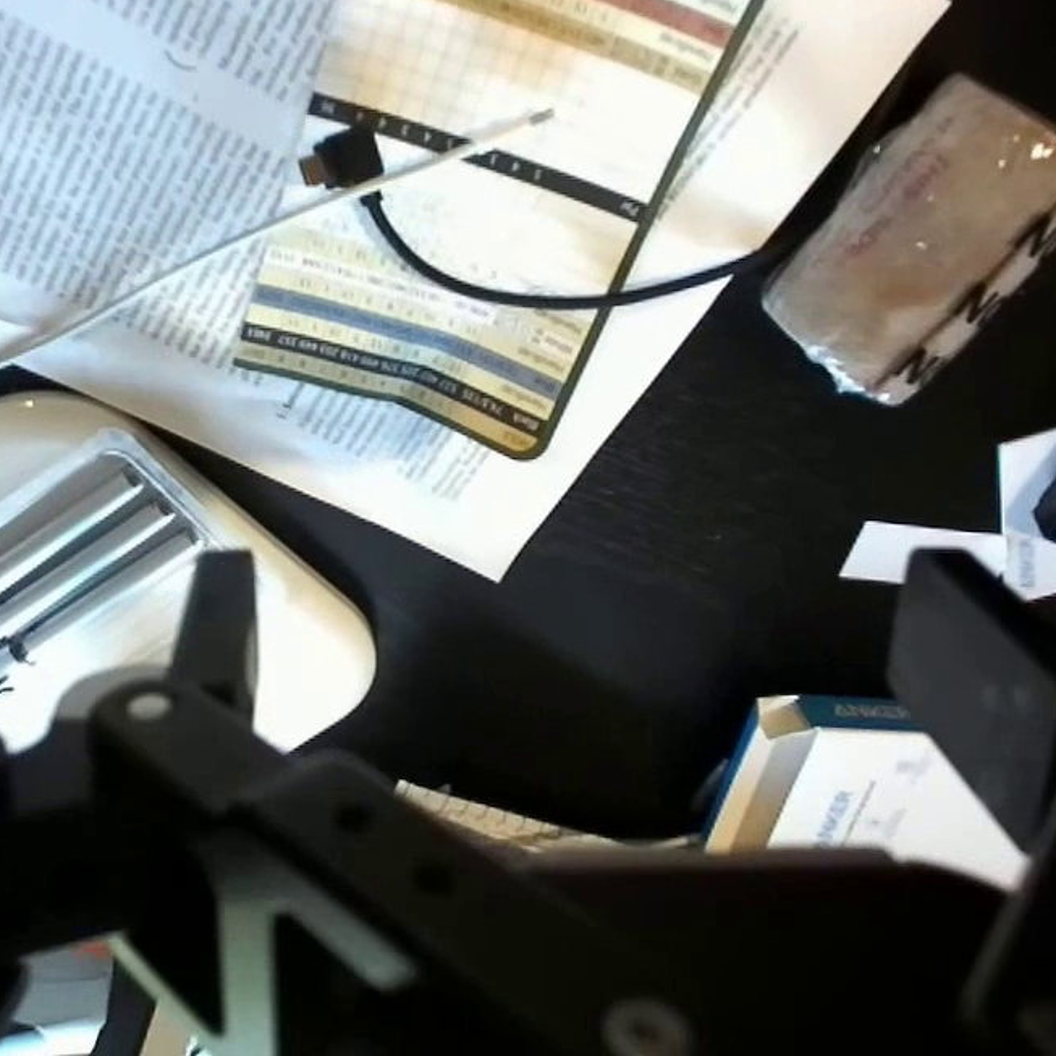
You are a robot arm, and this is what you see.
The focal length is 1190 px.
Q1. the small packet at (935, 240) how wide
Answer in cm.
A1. 4.9 centimetres

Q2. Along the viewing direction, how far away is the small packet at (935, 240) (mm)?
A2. 305 millimetres

